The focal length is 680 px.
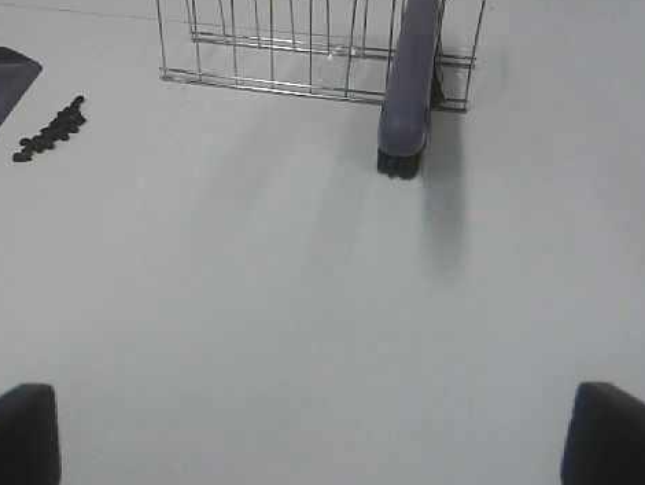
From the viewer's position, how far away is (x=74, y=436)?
40.6 cm

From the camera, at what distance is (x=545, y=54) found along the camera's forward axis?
0.725 meters

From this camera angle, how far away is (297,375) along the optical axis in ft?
1.434

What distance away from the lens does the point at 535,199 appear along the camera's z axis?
0.560 meters

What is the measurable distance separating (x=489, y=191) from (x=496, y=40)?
25.4cm

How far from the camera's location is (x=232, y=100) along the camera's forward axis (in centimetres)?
66.5

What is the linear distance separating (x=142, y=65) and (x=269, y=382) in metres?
0.419

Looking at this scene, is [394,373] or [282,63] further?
[282,63]

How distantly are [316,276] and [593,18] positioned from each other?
0.498 m

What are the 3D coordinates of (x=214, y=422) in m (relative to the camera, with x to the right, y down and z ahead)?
(-0.065, 0.109, 0.413)

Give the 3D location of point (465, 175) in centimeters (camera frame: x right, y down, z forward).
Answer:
(12.1, -5.7, 58.3)

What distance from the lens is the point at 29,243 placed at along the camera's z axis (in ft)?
1.715

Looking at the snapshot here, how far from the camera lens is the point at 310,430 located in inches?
16.11

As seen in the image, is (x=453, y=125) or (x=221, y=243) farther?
(x=453, y=125)

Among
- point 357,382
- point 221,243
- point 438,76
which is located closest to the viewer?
point 357,382

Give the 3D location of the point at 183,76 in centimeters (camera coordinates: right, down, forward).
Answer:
(-14.1, -16.8, 69.7)

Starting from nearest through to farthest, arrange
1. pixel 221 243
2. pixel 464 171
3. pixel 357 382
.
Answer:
1. pixel 357 382
2. pixel 221 243
3. pixel 464 171

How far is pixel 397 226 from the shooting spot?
53.9 centimetres

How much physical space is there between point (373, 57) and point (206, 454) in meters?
0.471

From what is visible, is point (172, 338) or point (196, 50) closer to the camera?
point (172, 338)

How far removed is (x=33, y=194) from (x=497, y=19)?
1.733 feet

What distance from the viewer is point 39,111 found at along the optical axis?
0.651 m

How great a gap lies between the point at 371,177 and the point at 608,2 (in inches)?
16.87
